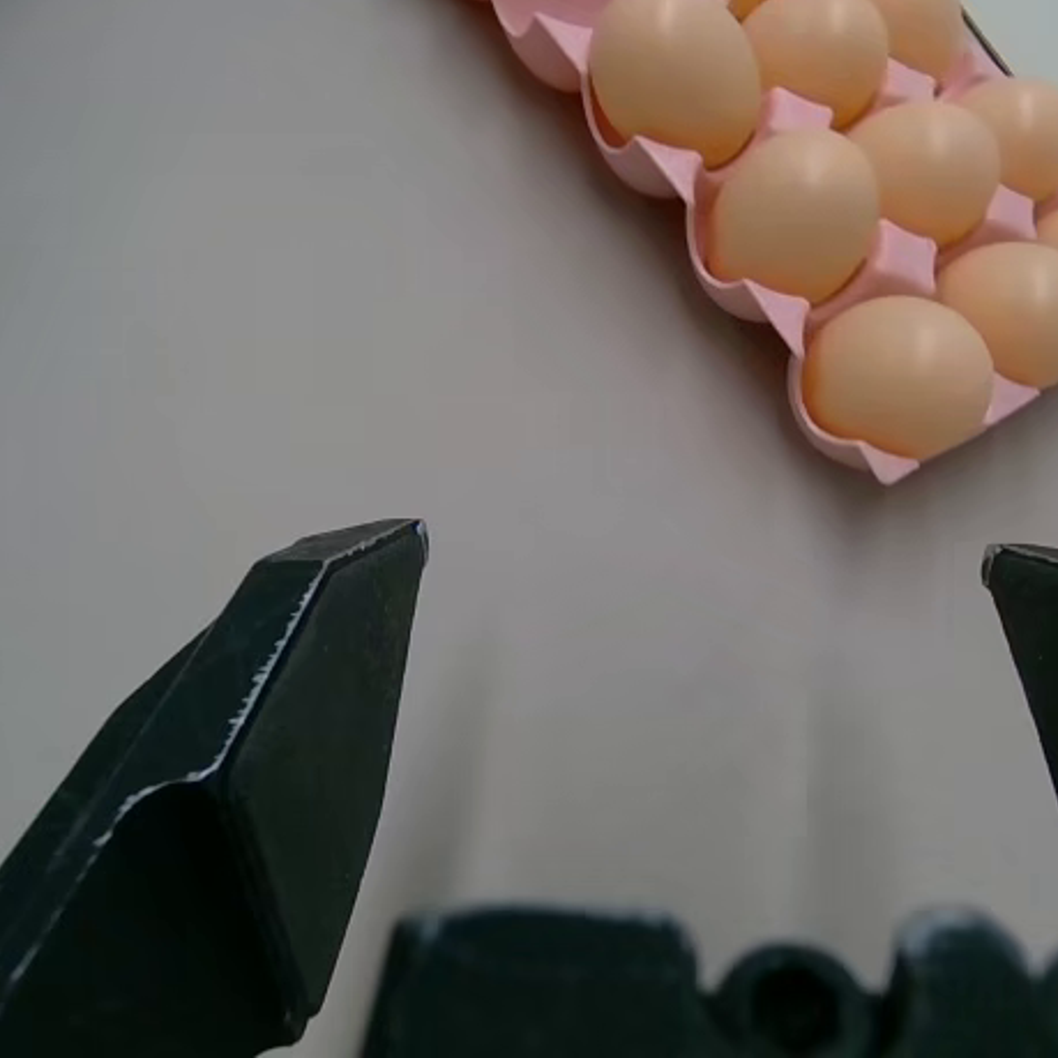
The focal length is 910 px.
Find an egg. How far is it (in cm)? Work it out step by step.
Pixel: (671, 65)
Opposite edges: (593, 40), (762, 94)
Size in pixels = √((762 - 593)² + (94 - 40)²) = 177 px
Physical size ≈ 4.4 cm
Depth = focal length × physical size / size in pixels = 910 × 4.4 / 177 = 22.6 cm
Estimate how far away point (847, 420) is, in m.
0.209
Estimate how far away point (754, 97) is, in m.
0.229
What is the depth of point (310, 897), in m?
0.067
